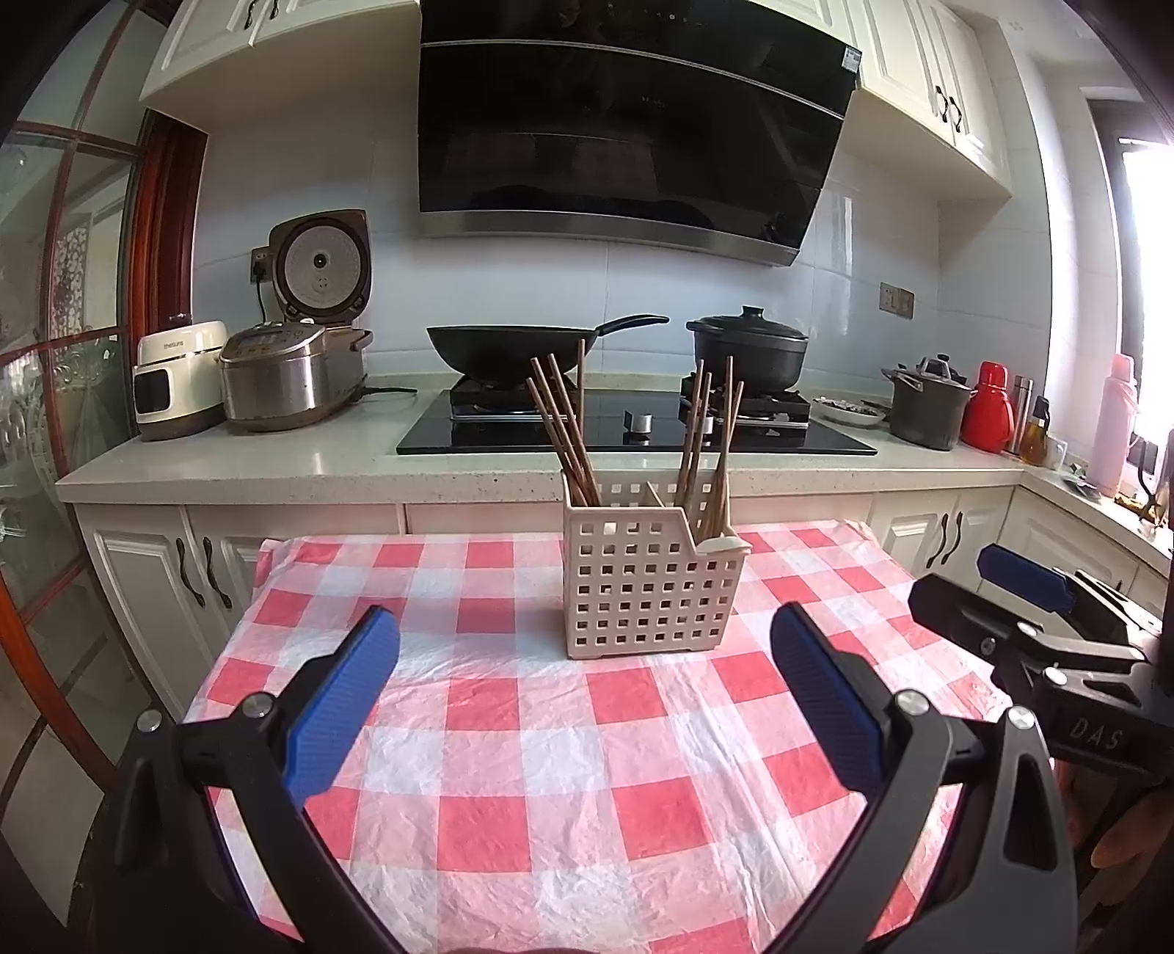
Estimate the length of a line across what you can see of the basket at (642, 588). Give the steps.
Actual size ≈ 15.8 cm
Edges: (655, 473), (658, 652)
Size in pixels = √((658 − 655)² + (652 − 473)²) = 179 px
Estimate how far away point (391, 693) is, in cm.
31.2
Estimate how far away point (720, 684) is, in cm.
34.4
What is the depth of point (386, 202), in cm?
85.7
